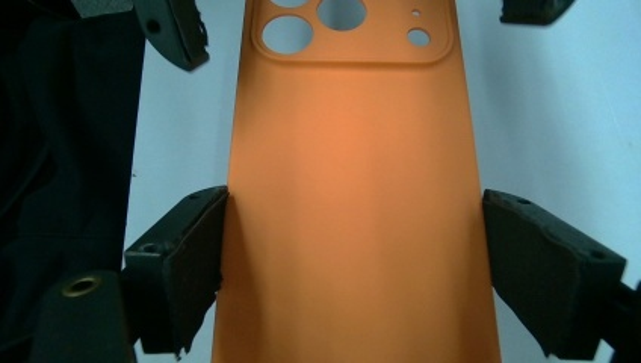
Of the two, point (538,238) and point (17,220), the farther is point (17,220).
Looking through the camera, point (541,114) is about 17.7 cm away.
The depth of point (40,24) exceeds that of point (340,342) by 21.9 cm.
